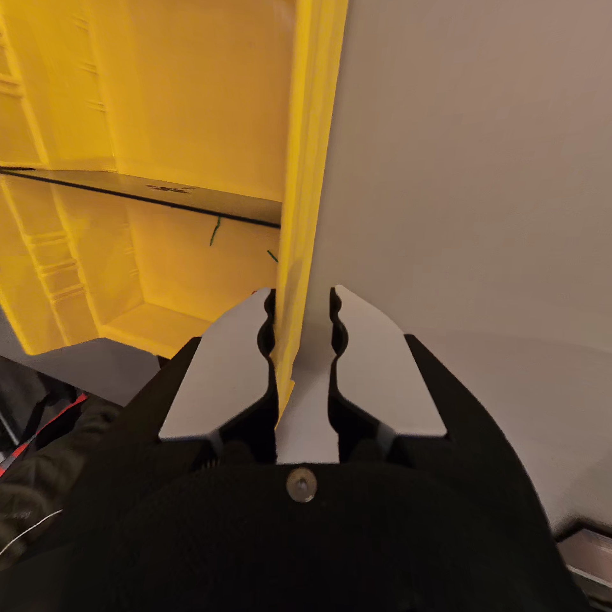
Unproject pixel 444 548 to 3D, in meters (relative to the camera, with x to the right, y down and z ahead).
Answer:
(0.023, 0.040, 0.042)

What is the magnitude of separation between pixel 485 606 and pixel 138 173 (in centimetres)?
28.9

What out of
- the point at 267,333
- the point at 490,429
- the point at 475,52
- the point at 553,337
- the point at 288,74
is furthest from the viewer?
the point at 553,337

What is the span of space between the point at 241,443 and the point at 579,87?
21.9 centimetres

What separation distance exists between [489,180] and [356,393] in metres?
0.162

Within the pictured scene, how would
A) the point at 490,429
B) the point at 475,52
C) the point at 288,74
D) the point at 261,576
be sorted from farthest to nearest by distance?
the point at 288,74 > the point at 475,52 > the point at 490,429 > the point at 261,576

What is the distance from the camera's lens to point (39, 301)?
7.89 inches

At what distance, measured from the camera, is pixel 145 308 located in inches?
10.81

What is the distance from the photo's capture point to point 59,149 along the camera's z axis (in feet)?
0.602

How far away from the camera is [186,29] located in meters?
0.165

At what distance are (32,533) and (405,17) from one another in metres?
0.610

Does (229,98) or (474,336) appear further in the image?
(474,336)

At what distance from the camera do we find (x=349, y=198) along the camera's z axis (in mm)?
183

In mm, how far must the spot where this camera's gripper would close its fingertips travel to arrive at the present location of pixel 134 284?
213

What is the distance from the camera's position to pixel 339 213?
0.189 m

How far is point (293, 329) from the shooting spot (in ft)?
0.579

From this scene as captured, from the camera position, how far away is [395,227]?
0.182 metres

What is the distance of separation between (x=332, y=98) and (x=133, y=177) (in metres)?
0.169

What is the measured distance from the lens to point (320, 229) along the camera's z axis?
199mm

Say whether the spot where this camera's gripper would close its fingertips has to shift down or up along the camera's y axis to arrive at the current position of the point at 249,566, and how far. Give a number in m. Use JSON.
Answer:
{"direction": "down", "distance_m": 0.048}

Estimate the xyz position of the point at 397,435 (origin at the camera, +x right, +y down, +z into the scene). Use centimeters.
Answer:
(2.2, 3.2, 6.3)

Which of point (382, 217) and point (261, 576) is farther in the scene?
point (382, 217)

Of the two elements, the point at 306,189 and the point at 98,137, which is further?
the point at 98,137

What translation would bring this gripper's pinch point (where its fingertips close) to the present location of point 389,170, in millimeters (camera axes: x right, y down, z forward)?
(56, -82, 24)

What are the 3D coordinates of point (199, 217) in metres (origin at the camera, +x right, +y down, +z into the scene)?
(-0.092, -0.076, 0.221)

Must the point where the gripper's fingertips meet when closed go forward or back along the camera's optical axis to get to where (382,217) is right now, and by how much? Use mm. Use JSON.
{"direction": "forward", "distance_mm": 37}

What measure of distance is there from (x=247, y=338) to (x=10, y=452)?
245.5 cm
